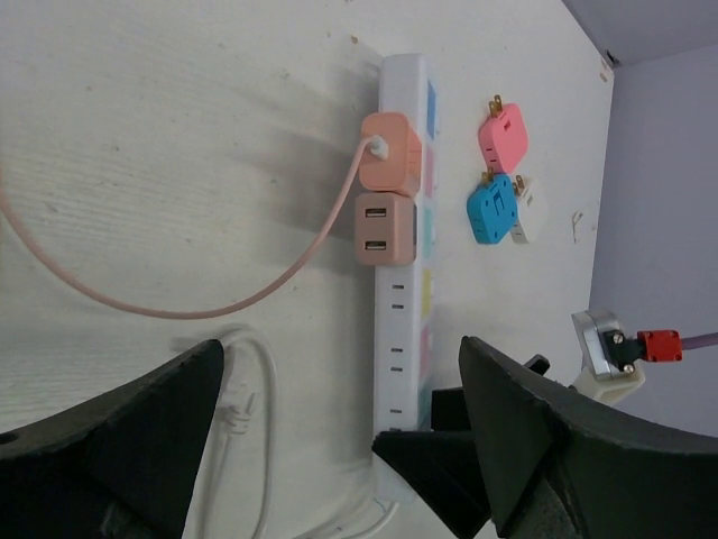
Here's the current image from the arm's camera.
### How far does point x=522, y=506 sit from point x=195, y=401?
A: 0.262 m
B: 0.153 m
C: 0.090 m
C

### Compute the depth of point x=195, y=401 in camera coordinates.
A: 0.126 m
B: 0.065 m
A

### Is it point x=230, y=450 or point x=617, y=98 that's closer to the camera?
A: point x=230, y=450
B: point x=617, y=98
A

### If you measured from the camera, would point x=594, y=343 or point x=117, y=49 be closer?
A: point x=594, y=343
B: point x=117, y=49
B

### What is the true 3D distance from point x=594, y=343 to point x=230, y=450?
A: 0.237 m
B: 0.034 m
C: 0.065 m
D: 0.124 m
A

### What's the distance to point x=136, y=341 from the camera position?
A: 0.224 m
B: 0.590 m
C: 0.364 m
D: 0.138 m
A

